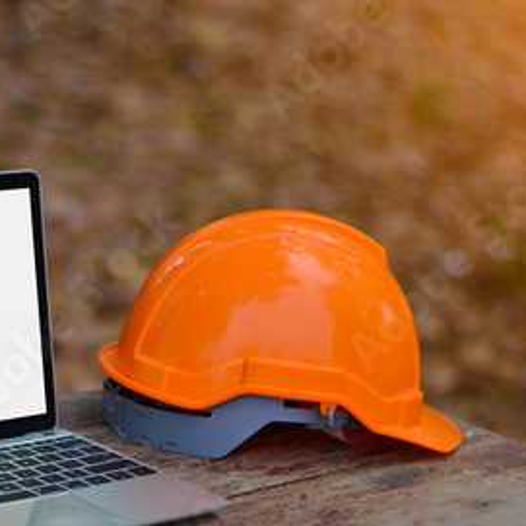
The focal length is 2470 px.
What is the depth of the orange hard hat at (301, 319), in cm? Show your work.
Edge pixels: (105, 419), (452, 421)
Actual size ≈ 26.1 cm
Size in pixels = √((452 − 105)² + (421 − 419)²) = 347 px
Distance = focal length × actual size / size in pixels = 2470 × 26.1 / 347 = 185.8 cm
